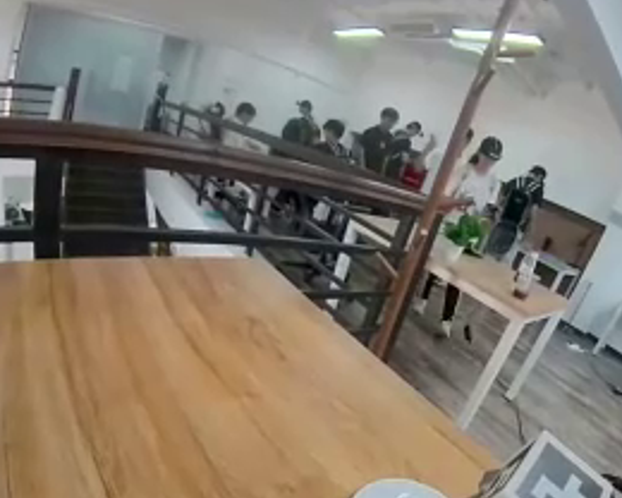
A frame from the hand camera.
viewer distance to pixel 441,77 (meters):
4.42
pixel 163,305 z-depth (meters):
0.62
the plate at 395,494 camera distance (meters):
0.33
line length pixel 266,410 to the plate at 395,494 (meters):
0.20
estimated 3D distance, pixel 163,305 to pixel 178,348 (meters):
0.13
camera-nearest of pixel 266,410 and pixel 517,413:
pixel 266,410
